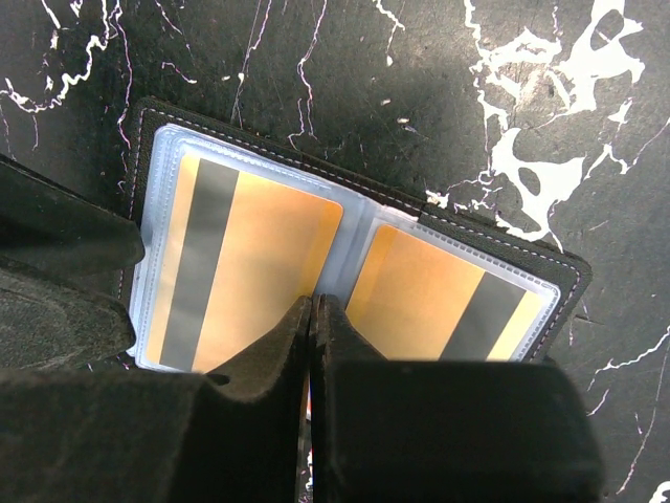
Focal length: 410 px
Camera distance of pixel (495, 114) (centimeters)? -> 12 cm
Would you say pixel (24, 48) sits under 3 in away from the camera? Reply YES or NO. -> NO
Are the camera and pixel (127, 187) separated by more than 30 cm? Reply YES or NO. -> NO
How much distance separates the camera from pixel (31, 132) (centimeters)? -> 16 cm
